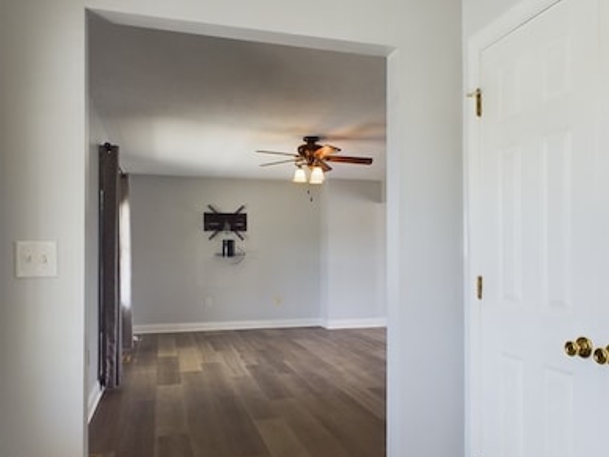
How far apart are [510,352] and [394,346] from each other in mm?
459

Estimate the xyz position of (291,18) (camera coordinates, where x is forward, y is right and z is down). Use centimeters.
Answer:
(200, -5, -81)

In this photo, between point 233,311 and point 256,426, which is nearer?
point 256,426

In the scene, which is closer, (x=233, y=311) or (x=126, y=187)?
(x=126, y=187)

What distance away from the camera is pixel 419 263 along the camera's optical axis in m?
2.07

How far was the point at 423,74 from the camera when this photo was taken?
2114mm

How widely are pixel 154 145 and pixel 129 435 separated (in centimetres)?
342

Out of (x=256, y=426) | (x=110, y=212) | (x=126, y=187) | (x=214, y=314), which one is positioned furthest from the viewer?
(x=214, y=314)

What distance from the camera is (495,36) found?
1.97 meters

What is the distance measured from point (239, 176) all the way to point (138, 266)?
2036 mm

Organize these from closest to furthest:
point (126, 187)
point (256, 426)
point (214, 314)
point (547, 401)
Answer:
point (547, 401)
point (256, 426)
point (126, 187)
point (214, 314)

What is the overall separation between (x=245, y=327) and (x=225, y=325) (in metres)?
0.32

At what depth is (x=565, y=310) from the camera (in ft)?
5.18

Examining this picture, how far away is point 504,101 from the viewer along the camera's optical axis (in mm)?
1905

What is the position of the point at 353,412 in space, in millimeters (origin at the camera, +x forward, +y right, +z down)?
(3848, 388, 1426)

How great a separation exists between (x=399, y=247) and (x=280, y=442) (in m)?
1.88

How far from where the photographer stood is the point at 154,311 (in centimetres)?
785

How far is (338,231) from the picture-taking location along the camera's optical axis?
8158 mm

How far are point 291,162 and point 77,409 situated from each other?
201 inches

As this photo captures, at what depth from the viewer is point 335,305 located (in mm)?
8110

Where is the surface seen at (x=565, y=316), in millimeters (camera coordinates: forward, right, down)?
(1576, 846, 285)

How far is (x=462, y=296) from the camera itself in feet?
6.91

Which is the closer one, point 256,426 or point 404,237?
point 404,237
